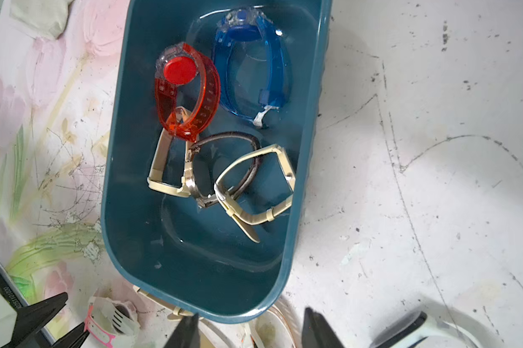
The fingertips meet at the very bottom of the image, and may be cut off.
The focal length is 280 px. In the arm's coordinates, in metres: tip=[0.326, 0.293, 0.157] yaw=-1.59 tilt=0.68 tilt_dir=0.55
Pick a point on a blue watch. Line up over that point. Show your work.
Blue watch: pixel (244, 24)
Going straight down, the gripper lands at: (320, 255)
Gap right in the picture ≈ -0.048 m
Gap up in the picture ≈ 0.168 m
Picture right, in the arm's axes = (cos(yaw), sin(yaw)) = (cos(-1.59), sin(-1.59)) = (-0.019, -1.000)
Picture up, in the arm's axes = (-sin(yaw), cos(yaw)) = (1.000, -0.019)
Move = gap right × picture right + gap up × picture up = -0.048 × (-0.019, -1.000) + 0.168 × (1.000, -0.019) = (0.169, 0.045) m
New position = tip + move = (0.326, 0.293) + (0.169, 0.045) = (0.495, 0.338) m
Distance to move = √(0.169² + 0.045²) = 0.175 m
Lined up already (within 0.02 m)? 0.175 ≥ 0.02, so no
